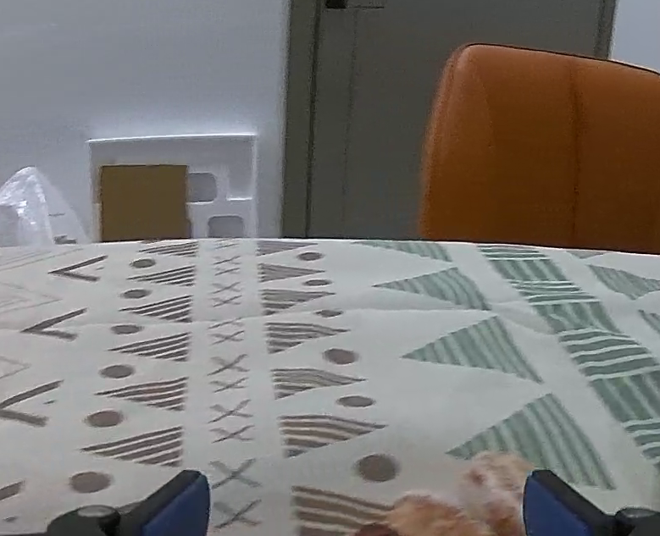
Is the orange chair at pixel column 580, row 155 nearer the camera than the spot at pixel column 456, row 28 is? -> yep
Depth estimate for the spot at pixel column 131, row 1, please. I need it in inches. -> about 59.3 inches
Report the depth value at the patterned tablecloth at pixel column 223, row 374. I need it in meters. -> about 0.336 meters
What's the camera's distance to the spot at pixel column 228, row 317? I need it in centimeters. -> about 39.5 centimeters
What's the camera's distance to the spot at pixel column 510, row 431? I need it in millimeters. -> about 295 millimeters
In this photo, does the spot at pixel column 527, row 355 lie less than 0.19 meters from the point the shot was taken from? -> nope
